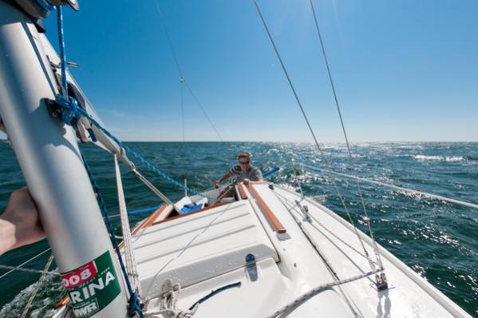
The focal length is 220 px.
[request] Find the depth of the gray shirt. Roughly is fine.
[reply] 310 cm.
